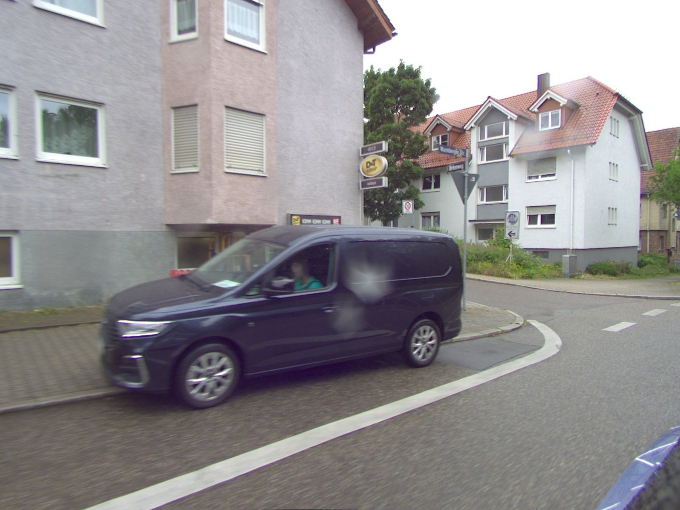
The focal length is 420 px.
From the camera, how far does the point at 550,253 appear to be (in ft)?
84.3

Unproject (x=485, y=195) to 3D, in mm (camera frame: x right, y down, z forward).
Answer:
(9692, -3831, 28931)

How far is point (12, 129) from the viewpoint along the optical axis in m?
7.33

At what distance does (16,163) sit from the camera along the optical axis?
288 inches

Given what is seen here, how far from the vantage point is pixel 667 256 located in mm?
35035

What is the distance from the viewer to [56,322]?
7269 mm

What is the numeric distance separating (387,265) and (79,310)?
6479 mm

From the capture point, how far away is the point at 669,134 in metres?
39.2

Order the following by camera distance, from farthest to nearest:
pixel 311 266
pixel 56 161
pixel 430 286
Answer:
pixel 56 161
pixel 430 286
pixel 311 266

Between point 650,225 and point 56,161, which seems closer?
point 56,161

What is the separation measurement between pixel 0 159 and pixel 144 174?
8.33 ft

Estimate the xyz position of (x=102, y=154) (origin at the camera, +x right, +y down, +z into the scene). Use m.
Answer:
(-4.94, -2.00, 8.40)

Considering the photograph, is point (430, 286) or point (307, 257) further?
point (430, 286)

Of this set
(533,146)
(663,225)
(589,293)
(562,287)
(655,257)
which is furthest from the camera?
(663,225)

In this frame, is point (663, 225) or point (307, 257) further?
point (663, 225)

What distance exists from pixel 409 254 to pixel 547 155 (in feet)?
77.4

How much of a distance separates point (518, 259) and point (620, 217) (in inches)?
540

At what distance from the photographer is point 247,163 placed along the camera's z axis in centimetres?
951

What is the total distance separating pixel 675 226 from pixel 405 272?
43765 mm

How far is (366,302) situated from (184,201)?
18.7ft

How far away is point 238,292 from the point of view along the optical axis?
4.25 meters

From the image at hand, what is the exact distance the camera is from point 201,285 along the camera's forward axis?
4.49 m

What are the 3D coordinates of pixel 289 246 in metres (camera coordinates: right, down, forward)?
(-0.56, -0.09, 4.56)
